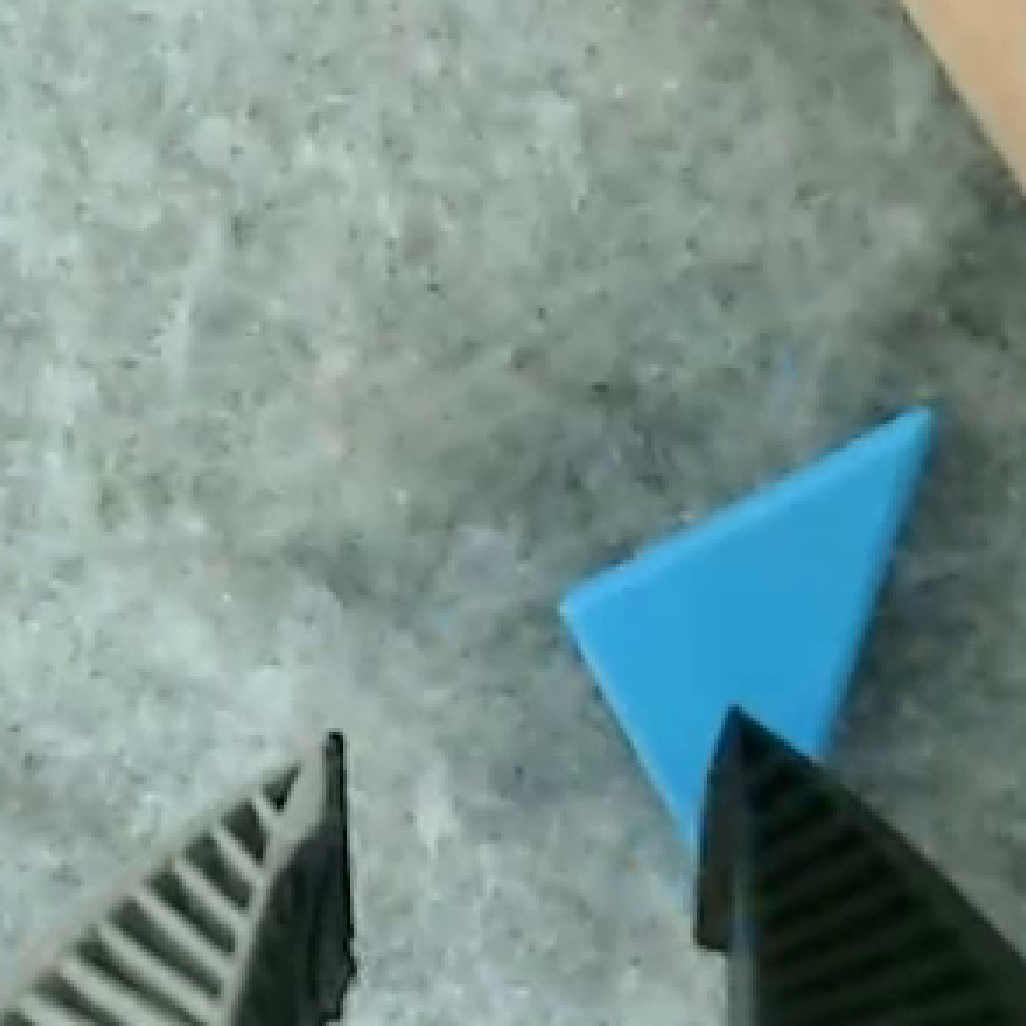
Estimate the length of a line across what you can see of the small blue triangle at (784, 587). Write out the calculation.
Actual span ≈ 1.9 cm
Opposite edges: (739, 501), (843, 699)
Span in the image = √((843 - 739)² + (699 - 501)²) = 224 px
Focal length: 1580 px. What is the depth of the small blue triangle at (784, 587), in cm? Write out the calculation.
Distance from the camera = focal length · actual span / span in the image = 1580 · 1.9 / 224 = 13.4 cm
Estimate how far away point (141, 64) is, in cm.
14.5
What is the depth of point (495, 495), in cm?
14.4
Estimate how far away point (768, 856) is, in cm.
11.1
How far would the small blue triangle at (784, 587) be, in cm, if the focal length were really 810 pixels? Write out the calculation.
Distance from the camera = focal length · actual span / span in the image = 810 · 1.9 / 224 = 6.9 cm
